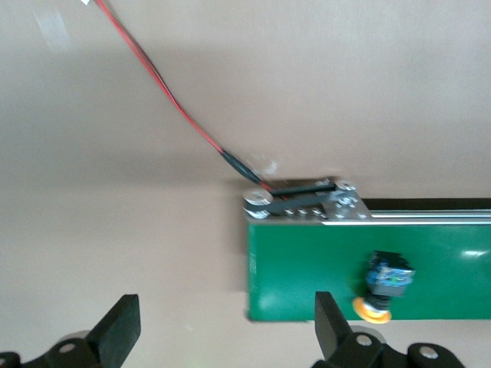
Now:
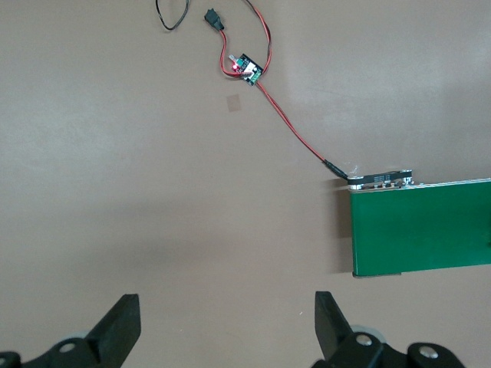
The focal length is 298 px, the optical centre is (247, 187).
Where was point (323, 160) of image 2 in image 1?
[221, 152]
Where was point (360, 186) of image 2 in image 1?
[266, 214]
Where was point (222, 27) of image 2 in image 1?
out of view
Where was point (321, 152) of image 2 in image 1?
[219, 137]
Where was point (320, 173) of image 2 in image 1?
[217, 169]
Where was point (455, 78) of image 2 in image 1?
[470, 30]
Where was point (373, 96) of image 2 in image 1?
[316, 48]
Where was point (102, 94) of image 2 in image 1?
out of view
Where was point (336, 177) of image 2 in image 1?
[241, 177]
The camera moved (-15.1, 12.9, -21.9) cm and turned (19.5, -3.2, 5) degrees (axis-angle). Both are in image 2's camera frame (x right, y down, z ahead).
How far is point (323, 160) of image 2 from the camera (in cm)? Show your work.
In image 1: (221, 152)
Lens distortion: small
Corrected for the turn = (221, 152) rotated by (-19.5, 3.2, -5) degrees = (239, 256)
Parallax in y = 256 − 160 = 96 px
Pixels from centre = 256 − 187 = 69 px
Depth = (focal length × move down − pixels from centre × move ahead) / parallax = (298 × 12.9 − 69 × (-21.9)) / 96 = (3844.2 − (-1511.1)) / 96 = 5355.3 / 96 = 55.8 cm
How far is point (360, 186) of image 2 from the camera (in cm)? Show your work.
In image 1: (266, 214)
Lens distortion: small
Corrected for the turn = (266, 214) rotated by (-19.5, 3.2, -5) degrees = (293, 321)
Parallax in y = 321 − 186 = 135 px
Pixels from centre = 321 − 187 = 134 px
Depth = (focal length × move down − pixels from centre × move ahead) / parallax = (298 × 12.9 − 134 × (-21.9)) / 135 = (3844.2 − (-2934.6)) / 135 = 6778.8 / 135 = 50.2 cm
